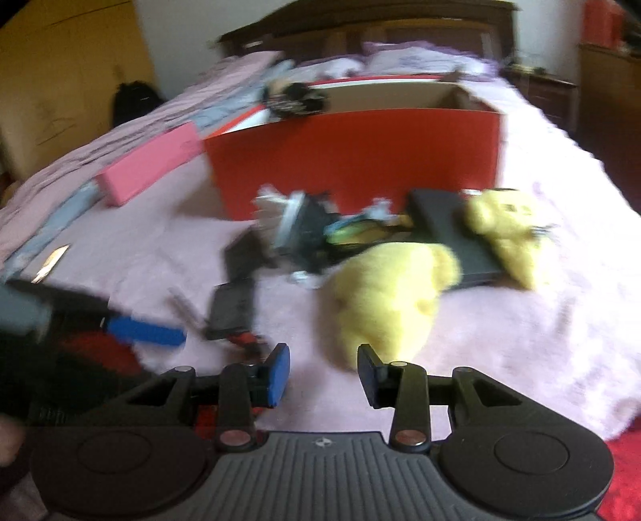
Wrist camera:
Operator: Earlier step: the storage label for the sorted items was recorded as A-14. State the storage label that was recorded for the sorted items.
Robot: The recorded storage label was A-14.
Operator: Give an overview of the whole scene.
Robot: A bed with pale pinkish bedding holds a large open red box, a pink box, two yellow plush toys and a jumble of small dark items. A black two-fingered gripper reaches in from the bottom, and a wooden headboard with pillows stands at the back.
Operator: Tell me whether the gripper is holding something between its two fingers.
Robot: No, there is nothing held between the gripper's fingers.
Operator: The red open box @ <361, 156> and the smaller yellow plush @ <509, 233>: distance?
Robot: 16.2 centimetres
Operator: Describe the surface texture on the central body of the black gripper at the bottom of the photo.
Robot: It has a ribbed surface made of narrow parallel ridges.
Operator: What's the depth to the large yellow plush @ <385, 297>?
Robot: 18.6 centimetres
